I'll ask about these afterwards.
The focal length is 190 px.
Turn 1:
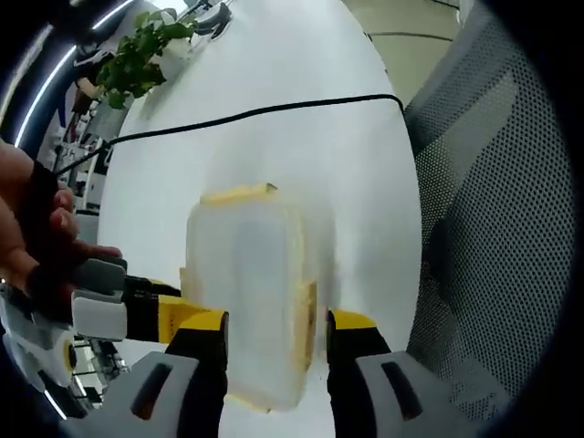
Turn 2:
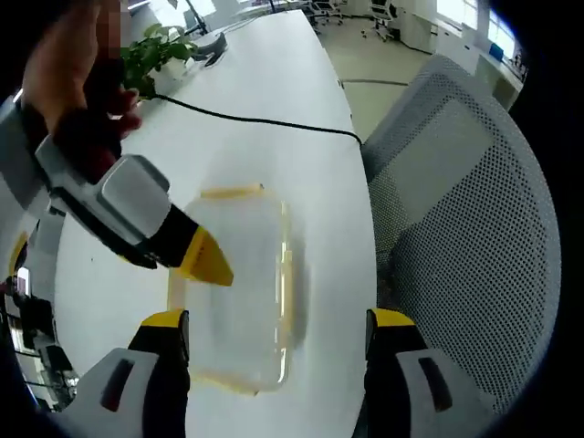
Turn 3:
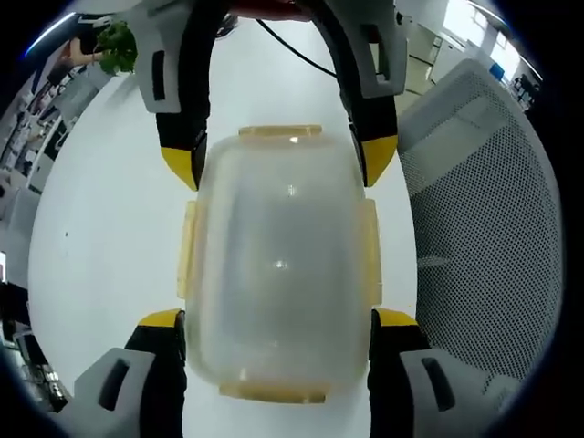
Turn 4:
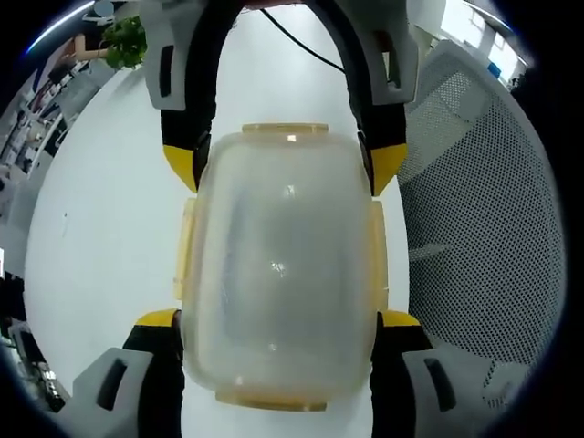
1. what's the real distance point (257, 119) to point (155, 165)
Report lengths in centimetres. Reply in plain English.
Approximately 16.1 cm.
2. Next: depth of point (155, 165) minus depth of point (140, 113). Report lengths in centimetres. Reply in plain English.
Approximately -7.1 cm.
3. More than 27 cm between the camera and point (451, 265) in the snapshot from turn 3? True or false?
false
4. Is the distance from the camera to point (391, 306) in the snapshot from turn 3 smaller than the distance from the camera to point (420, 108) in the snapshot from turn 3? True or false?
true
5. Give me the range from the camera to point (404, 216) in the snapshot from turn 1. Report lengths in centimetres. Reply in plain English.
14.9 cm, roughly.
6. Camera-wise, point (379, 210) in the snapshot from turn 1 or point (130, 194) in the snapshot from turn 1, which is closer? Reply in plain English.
Point (379, 210) in the snapshot from turn 1 is the nearer one.
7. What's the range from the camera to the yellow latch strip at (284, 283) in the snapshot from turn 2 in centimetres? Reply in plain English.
I'd estimate 21.0 cm.
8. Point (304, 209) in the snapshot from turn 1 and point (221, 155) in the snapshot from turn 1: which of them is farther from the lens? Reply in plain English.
Point (221, 155) in the snapshot from turn 1, it's more distant.
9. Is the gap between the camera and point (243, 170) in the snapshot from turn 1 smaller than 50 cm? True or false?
true
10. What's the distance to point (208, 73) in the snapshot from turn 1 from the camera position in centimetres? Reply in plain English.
That's 34.8 cm.
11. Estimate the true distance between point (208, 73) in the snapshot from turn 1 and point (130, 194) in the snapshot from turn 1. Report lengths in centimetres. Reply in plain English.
Around 44.5 cm, point to point.
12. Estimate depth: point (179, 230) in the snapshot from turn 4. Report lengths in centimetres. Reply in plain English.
Around 18.8 cm.
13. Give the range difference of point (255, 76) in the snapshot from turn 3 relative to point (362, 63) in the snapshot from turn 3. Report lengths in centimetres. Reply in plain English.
My estimate is 22.7 cm.
